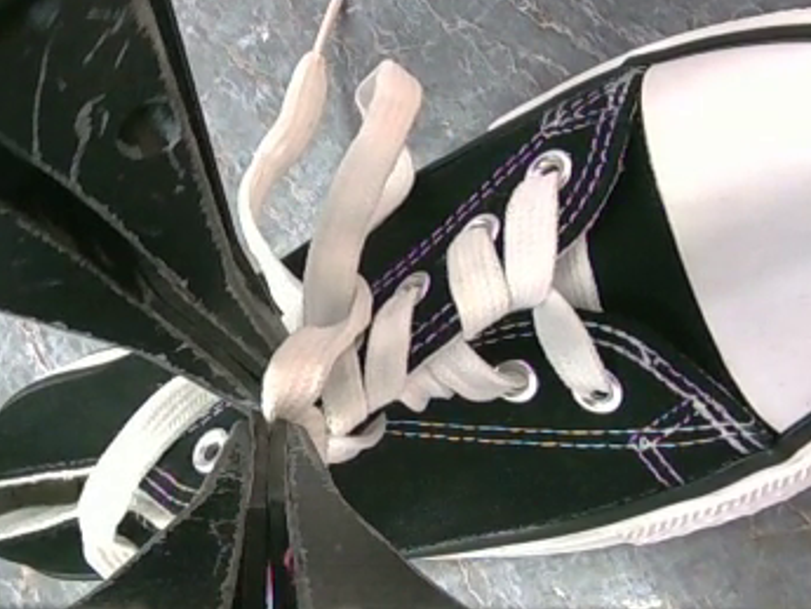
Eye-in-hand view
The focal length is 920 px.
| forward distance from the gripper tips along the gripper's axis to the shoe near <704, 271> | 25 millimeters |
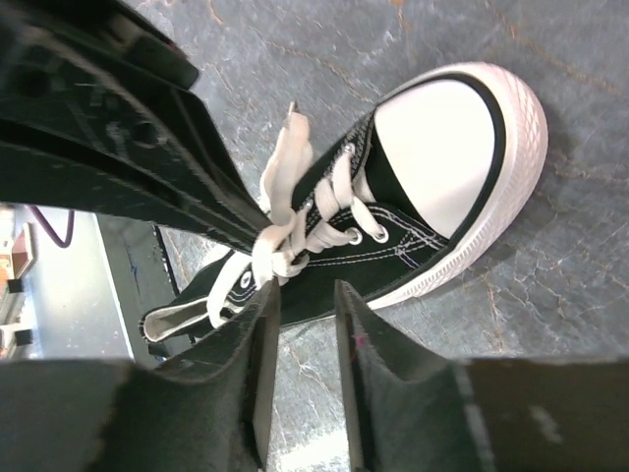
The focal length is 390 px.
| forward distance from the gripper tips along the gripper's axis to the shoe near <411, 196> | 38 millimeters |
